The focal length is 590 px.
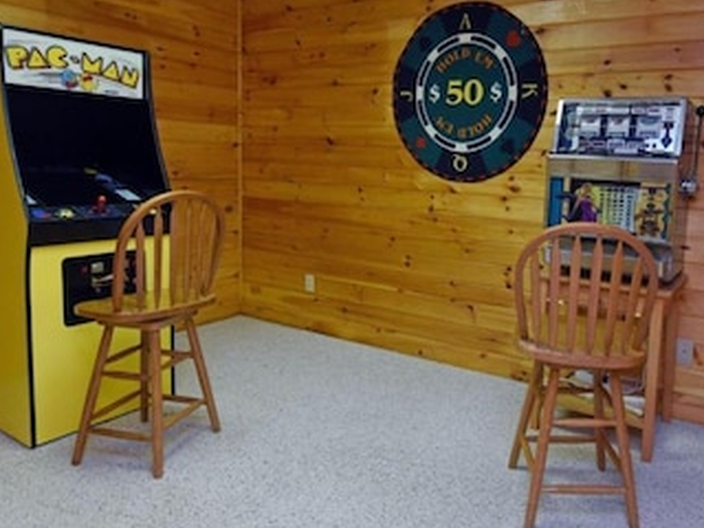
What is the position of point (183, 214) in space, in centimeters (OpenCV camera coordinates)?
(-67, -22, 262)

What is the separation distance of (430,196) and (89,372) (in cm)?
191

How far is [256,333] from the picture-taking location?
166 inches

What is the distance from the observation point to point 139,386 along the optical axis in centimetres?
298

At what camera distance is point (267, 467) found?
8.14 feet

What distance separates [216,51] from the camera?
4.21m

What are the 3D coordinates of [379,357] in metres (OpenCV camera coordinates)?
(0.20, 0.56, 3.71)

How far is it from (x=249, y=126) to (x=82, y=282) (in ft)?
6.57

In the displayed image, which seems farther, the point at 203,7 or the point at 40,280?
the point at 203,7

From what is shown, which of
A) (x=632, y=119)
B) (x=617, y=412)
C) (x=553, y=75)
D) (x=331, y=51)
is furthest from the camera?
(x=331, y=51)

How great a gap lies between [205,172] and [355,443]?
2.36 m

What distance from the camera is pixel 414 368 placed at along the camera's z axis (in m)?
3.52

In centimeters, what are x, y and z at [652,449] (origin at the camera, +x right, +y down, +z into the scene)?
(126, 77, 237)

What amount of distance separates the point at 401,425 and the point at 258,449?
630 millimetres

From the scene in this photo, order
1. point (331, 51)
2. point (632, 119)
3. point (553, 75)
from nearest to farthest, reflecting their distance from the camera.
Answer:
1. point (632, 119)
2. point (553, 75)
3. point (331, 51)

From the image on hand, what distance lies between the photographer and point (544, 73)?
2918 millimetres

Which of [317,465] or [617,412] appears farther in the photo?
[317,465]

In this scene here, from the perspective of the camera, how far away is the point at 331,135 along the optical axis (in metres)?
3.92

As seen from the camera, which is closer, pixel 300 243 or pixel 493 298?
pixel 493 298

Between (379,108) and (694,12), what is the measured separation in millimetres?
1855

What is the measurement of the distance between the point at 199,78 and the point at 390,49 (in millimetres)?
1379

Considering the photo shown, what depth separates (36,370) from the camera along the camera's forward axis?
266 centimetres

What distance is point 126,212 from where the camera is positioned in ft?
9.18
